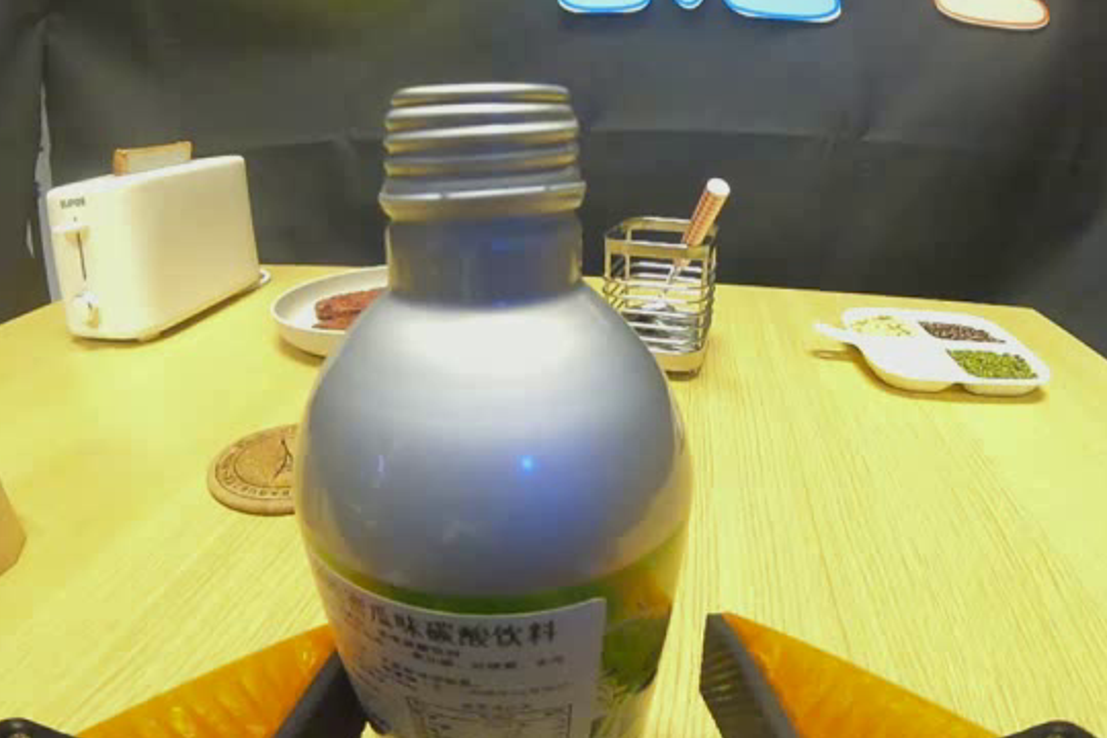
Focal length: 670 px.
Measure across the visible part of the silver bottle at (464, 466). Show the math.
True size ≈ 5.4 cm
Endpoints: (297, 451), (685, 486)
Apparent size = √((685 − 297)² + (486 − 451)²) = 390 px
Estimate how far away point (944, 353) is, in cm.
41.0
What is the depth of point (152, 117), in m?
0.851
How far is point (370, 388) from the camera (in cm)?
8.5
